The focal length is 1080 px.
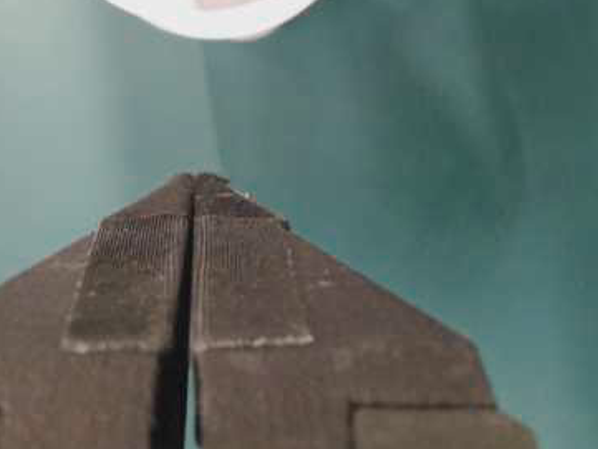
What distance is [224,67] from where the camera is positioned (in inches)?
12.16

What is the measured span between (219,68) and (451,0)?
0.227 ft

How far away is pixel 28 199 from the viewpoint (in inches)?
11.95

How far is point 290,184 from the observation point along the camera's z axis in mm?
303

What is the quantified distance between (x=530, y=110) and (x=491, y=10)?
0.031 meters

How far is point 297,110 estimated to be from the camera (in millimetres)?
307

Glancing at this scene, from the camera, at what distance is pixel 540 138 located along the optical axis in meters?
0.304

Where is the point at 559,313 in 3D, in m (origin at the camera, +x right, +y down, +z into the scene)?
(0.070, 0.024, 0.296)

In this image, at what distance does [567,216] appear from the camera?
0.300m

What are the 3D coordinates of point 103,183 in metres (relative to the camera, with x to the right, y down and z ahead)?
(-0.056, -0.012, 0.304)

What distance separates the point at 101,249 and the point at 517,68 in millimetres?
211

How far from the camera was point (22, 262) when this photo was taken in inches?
11.84

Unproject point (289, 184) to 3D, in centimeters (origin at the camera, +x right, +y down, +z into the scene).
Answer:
(-0.3, -1.1, 30.3)

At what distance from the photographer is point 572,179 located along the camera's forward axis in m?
0.302

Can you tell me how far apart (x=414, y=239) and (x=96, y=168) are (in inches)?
3.62

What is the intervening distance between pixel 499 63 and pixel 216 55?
3.17 inches

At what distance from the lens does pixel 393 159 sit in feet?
0.996
